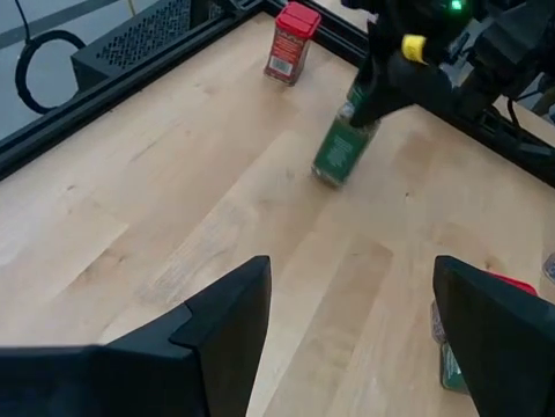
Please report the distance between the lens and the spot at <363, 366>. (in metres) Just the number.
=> 0.332
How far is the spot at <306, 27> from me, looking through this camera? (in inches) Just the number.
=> 18.2
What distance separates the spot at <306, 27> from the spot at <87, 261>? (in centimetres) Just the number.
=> 35.8
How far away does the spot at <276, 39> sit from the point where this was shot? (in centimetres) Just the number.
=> 47.5
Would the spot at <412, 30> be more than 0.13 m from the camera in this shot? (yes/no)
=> Yes.
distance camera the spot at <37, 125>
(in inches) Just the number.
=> 14.6
